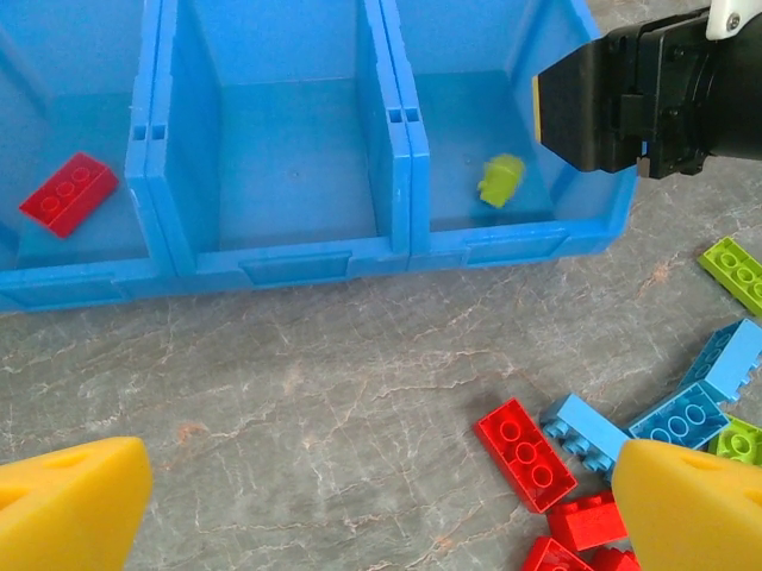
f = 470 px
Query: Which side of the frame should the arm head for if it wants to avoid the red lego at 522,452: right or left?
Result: Left
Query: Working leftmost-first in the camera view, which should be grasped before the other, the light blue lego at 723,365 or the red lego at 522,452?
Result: The red lego
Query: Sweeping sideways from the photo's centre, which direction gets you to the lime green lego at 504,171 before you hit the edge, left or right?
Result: Right
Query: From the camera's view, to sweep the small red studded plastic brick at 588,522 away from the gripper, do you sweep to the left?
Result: No
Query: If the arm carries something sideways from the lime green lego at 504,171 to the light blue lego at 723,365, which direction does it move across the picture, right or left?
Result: Right
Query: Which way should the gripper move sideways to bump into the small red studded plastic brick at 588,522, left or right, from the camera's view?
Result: Right
